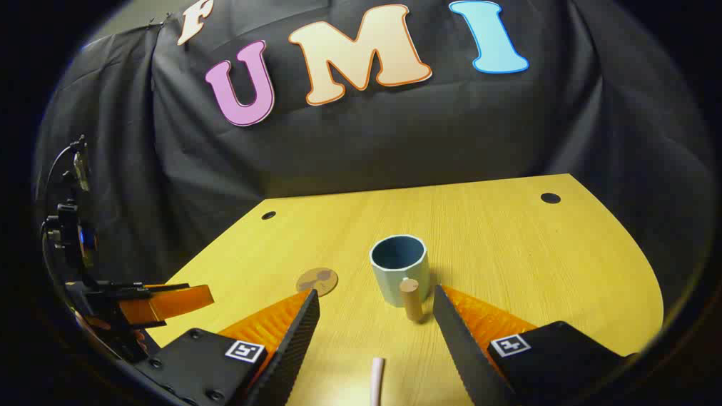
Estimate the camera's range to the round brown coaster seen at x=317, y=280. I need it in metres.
0.391 metres
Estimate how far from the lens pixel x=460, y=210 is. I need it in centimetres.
48.9 centimetres
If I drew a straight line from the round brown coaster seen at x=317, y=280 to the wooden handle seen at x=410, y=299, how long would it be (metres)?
0.218 metres
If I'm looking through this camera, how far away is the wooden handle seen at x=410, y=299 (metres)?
0.223 metres
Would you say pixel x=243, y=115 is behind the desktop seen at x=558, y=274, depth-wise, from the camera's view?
yes
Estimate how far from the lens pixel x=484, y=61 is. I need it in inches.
16.2 inches
